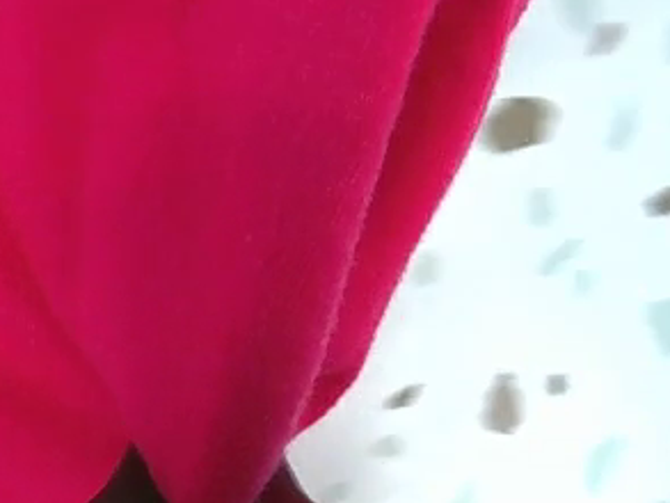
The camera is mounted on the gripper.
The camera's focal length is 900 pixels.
How far is the surface at <62, 250> from where the picture was taken?
I'd say 13.2 cm.

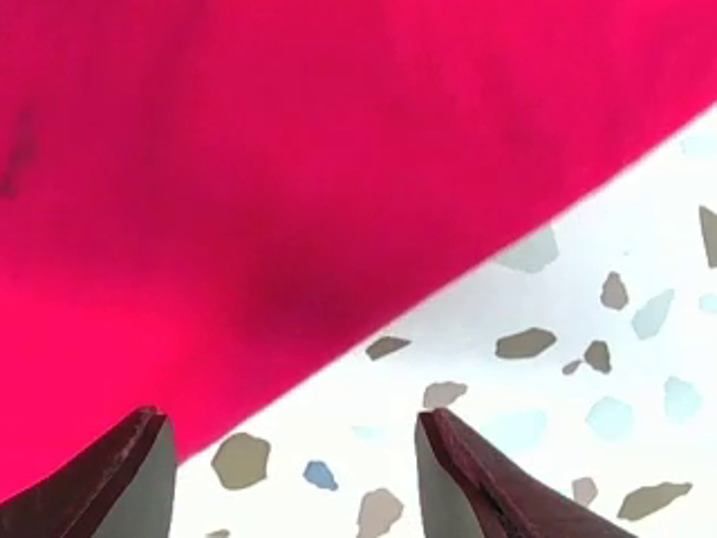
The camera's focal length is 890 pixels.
How far is the surface at <464, 128> from where the picture was taken?
I'd say 17.6 cm.

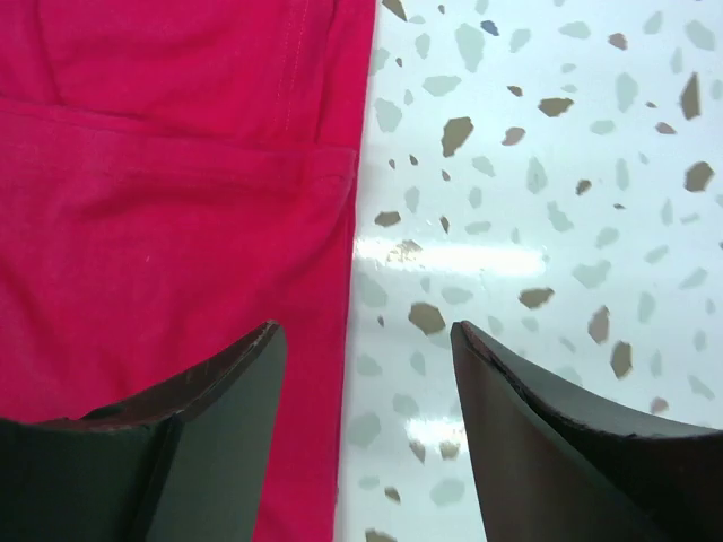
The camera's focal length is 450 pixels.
How far is the surface at <462, 130> from where the picture was taken?
I'd say 24.5 cm.

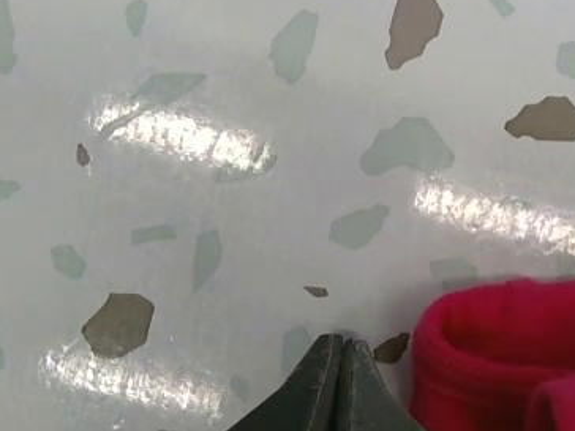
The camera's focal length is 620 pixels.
How far is the surface at <541, 14> from where the picture was taken?
I'd say 14.2 cm.

